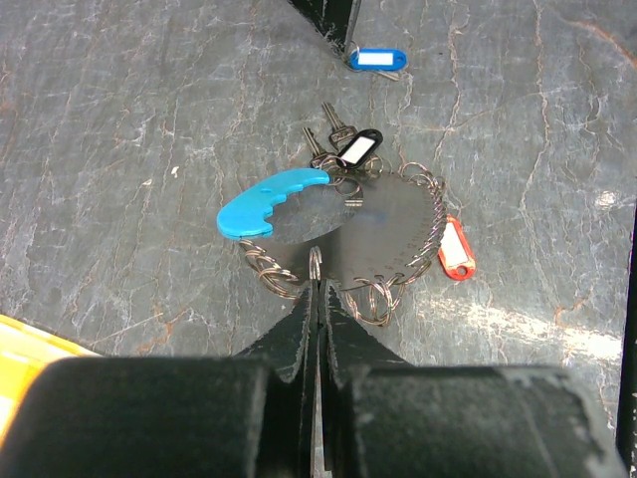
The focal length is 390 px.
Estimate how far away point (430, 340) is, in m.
0.257
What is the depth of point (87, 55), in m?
0.397
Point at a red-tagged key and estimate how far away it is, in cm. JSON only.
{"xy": [456, 256], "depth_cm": 26.9}
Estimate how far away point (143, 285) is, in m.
0.299
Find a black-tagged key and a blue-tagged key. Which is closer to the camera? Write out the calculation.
Black-tagged key: at (354, 154), depth ≈ 30.0 cm
Blue-tagged key: at (365, 59), depth ≈ 33.8 cm
Compare the depths: 30.0 < 33.8
Closer to the camera: black-tagged key
